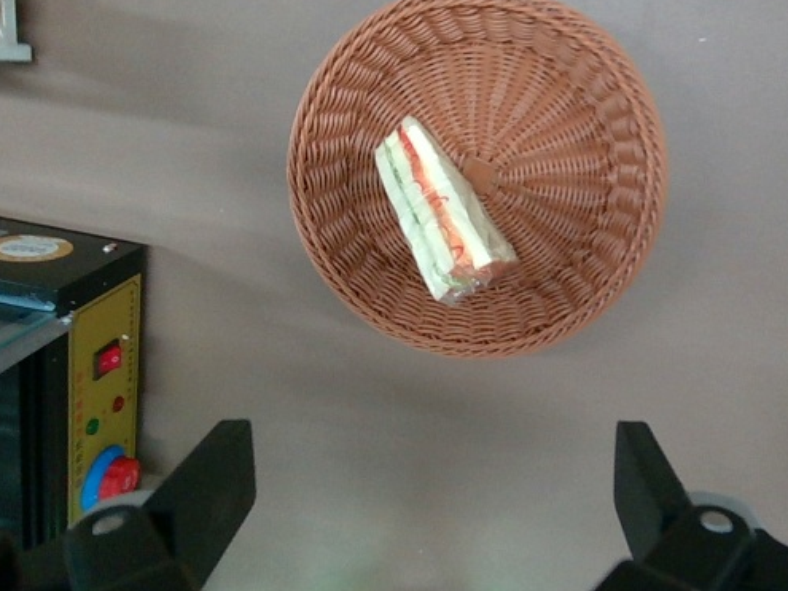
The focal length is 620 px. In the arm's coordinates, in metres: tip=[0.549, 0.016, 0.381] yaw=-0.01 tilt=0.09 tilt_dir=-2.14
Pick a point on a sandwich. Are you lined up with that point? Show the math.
Sandwich: at (444, 209)
Spot straight below the gripper: (488, 191)
Gap right in the picture ≈ -0.028 m
Gap up in the picture ≈ 0.002 m
Picture right, in the arm's axes = (cos(yaw), sin(yaw)) = (cos(-0.01), sin(-0.01)) = (1.000, -0.010)
Picture up, in the arm's axes = (-sin(yaw), cos(yaw)) = (0.010, 1.000)
Move = gap right × picture right + gap up × picture up = -0.028 × (1.000, -0.010) + 0.002 × (0.010, 1.000) = (-0.028, 0.002) m
Goal = tip + move = (0.549, 0.016) + (-0.028, 0.002) = (0.521, 0.018) m
Length of the move = √((-0.028)² + 0.002²) = 0.028 m
Lined up (within 0.02 m)? 0.028 ≥ 0.02, so no
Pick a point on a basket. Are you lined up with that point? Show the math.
Basket: at (569, 99)
Spot straight below the gripper: (488, 191)
Gap right in the picture ≈ 0.066 m
Gap up in the picture ≈ 0.076 m
Picture right, in the arm's axes = (cos(yaw), sin(yaw)) = (cos(-0.01), sin(-0.01)) = (1.000, -0.010)
Picture up, in the arm's axes = (-sin(yaw), cos(yaw)) = (0.010, 1.000)
Move = gap right × picture right + gap up × picture up = 0.066 × (1.000, -0.010) + 0.076 × (0.010, 1.000) = (0.067, 0.075) m
Goal = tip + move = (0.549, 0.016) + (0.067, 0.075) = (0.616, 0.091) m
Length of the move = √(0.067² + 0.075²) = 0.101 m
Lined up (within 0.02 m)? 0.101 ≥ 0.02, so no
